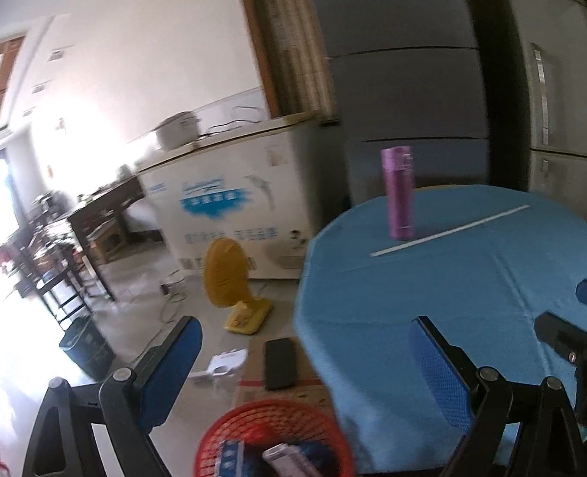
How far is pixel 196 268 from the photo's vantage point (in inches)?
65.97

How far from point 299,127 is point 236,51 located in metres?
1.050

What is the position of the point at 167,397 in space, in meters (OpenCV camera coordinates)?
(-0.046, 0.056, 0.076)

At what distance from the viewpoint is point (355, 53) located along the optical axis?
76.2cm

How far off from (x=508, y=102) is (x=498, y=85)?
162 millimetres

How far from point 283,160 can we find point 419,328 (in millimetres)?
1115

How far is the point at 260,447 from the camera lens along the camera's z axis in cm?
31.7

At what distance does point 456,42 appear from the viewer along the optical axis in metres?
0.605

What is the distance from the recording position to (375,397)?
0.905ft

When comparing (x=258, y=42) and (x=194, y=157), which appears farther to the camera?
(x=258, y=42)

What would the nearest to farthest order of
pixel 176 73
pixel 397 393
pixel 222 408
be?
pixel 397 393, pixel 222 408, pixel 176 73

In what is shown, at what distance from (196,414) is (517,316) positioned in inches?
44.22

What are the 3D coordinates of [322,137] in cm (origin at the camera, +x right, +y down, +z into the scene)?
(17.1, -61.6, 154.5)

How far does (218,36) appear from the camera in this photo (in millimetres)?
1545

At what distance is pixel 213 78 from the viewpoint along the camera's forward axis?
1724 millimetres

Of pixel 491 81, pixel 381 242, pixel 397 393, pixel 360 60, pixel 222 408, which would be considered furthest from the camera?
pixel 491 81

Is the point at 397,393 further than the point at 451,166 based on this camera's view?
No

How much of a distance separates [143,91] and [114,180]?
110.4 cm

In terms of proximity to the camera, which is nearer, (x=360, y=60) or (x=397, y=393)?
(x=397, y=393)

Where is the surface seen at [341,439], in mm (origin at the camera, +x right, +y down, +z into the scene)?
(62, 272, 281)

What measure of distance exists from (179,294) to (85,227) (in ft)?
3.283

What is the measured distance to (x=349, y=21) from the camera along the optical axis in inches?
27.65

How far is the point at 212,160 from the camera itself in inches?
48.78
